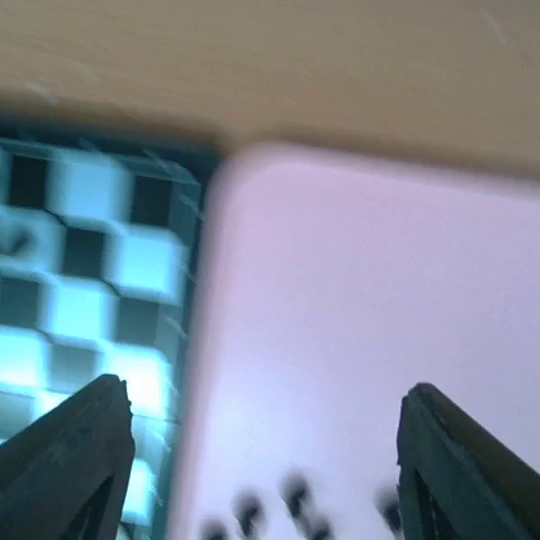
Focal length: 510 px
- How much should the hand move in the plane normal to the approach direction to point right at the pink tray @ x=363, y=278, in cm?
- The in-plane displacement from the gripper axis to the pink tray @ x=363, y=278 amounts to 4.8 cm right and 6.7 cm down.
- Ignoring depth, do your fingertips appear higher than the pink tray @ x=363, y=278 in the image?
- No.
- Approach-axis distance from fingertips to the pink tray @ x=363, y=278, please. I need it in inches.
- The fingertips would come level with the pink tray @ x=363, y=278 after a forward move of 6.3 in.
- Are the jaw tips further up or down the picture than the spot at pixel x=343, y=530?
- The jaw tips are further up in the picture.
